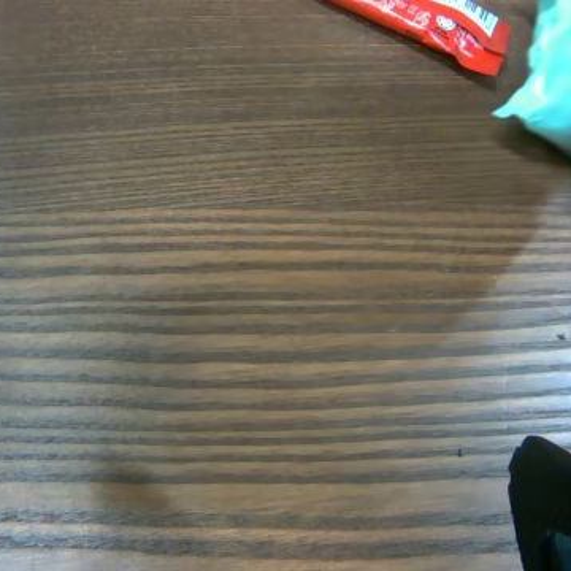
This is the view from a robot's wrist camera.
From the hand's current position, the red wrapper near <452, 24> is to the right.
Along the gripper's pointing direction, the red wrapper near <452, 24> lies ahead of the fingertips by 6.3 in.
